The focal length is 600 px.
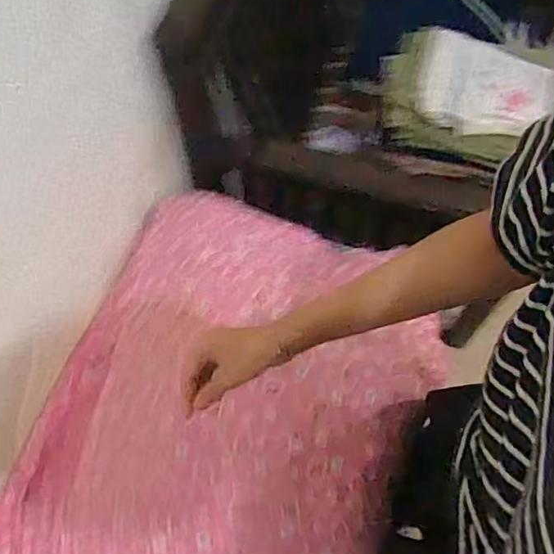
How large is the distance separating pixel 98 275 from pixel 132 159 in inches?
7.30

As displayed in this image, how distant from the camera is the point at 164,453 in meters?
0.742

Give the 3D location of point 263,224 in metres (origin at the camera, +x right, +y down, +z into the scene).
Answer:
(-0.020, -0.080, 0.906)

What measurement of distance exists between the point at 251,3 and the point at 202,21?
0.353 feet

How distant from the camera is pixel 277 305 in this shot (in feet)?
2.601

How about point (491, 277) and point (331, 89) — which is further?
point (331, 89)

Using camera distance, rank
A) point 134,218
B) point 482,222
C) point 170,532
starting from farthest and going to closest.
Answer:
point 134,218
point 170,532
point 482,222

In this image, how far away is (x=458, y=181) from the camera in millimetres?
962

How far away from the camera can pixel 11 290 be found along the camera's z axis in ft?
2.741

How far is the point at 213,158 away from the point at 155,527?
558 millimetres

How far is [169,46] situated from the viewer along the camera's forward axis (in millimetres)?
1163

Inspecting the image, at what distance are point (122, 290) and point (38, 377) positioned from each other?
16.7 centimetres

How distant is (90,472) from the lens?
744mm

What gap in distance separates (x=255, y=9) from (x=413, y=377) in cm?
80.3

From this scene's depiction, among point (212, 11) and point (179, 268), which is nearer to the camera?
point (179, 268)

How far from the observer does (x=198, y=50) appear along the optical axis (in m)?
1.191

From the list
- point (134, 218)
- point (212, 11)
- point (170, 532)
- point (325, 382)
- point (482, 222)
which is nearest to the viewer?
point (482, 222)

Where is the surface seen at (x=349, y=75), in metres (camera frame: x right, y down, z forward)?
(0.157, -0.439, 1.285)

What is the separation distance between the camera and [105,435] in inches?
29.96

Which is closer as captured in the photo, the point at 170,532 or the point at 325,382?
the point at 170,532

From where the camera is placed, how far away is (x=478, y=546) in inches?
20.32

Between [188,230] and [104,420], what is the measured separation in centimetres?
29.4

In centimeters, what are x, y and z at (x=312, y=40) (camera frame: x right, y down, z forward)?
(7.5, -50.6, 125.8)
